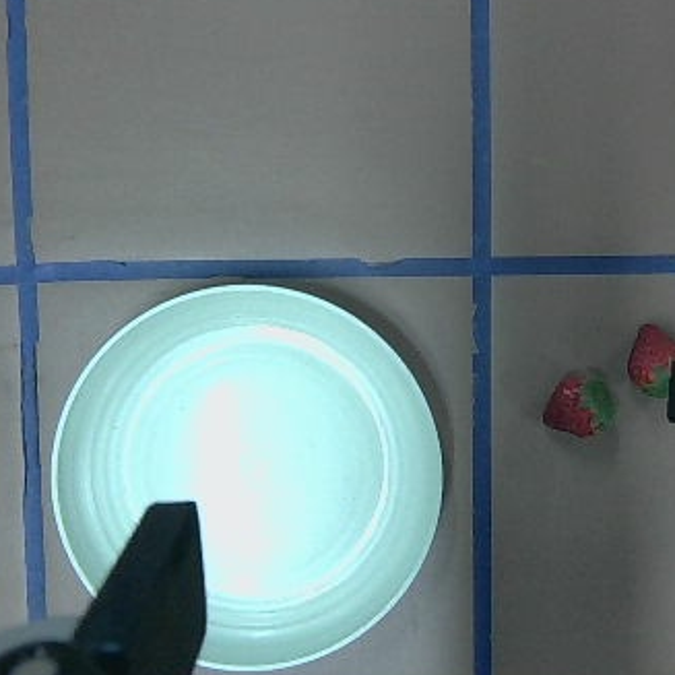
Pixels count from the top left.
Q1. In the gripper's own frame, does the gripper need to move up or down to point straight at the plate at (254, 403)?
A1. Go down.

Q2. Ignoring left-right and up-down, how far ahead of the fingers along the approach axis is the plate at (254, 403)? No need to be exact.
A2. Still 33 cm.

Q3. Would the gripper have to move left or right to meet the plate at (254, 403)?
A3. Hmm, left.

